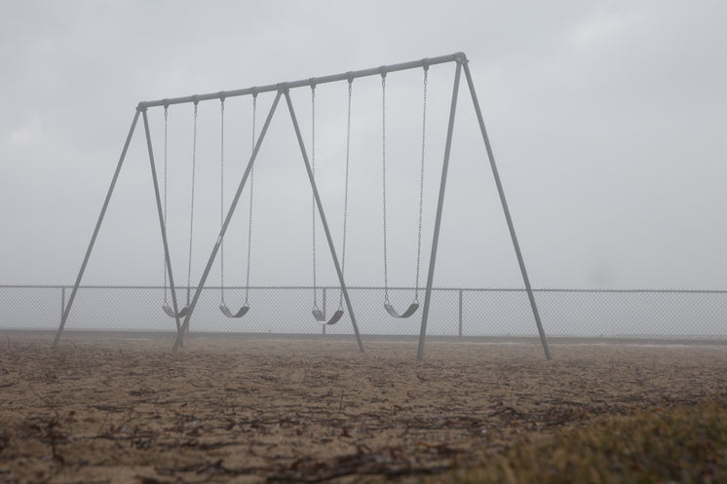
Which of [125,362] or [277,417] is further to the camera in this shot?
[125,362]

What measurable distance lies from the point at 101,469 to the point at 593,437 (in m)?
2.25

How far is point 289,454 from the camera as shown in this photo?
311 cm

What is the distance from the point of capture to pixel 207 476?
2.75m

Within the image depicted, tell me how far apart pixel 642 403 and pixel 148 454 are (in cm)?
353

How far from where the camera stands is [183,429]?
365 cm

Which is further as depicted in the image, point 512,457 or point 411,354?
point 411,354

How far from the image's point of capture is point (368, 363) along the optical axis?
24.9 ft

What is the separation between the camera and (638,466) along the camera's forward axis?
2561 millimetres

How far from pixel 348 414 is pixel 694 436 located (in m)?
1.99

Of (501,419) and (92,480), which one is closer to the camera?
(92,480)

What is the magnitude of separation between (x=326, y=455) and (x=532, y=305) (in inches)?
227

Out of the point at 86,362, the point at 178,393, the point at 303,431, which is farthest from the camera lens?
the point at 86,362

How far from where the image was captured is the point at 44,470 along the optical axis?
2.86 meters

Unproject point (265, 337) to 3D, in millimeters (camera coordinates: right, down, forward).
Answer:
(-2028, 1978, 13508)

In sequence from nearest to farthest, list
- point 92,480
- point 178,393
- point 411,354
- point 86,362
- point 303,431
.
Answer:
point 92,480, point 303,431, point 178,393, point 86,362, point 411,354

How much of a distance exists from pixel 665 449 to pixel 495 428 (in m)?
1.09

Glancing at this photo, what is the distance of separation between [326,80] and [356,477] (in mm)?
6953

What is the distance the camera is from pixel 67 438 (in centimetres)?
345

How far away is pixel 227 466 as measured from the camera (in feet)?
9.49

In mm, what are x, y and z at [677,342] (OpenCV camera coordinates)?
(6279, 2005, 13031)

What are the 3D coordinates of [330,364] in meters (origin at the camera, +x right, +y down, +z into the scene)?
(-0.37, 1.39, 7.36)

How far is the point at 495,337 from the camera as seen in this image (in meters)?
13.3
